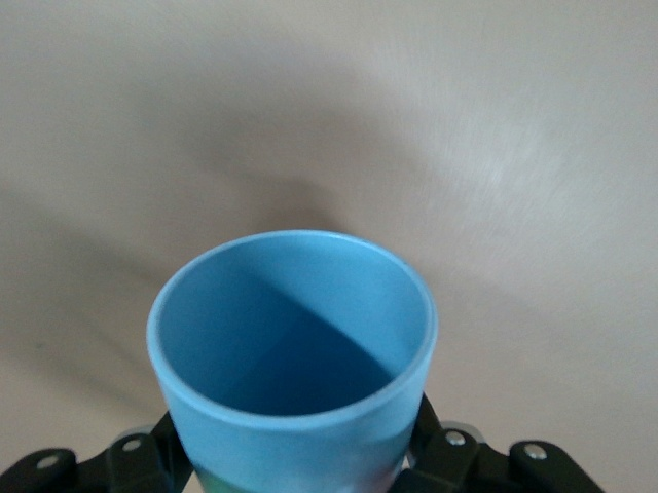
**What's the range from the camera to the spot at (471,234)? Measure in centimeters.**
20.2 cm

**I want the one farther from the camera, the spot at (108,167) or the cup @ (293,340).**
The spot at (108,167)

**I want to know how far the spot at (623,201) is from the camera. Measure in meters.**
0.189 m

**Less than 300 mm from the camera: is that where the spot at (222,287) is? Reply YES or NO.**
YES

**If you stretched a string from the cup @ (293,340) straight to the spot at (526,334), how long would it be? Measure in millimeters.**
134 mm

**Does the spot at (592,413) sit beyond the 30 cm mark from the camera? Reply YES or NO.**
NO

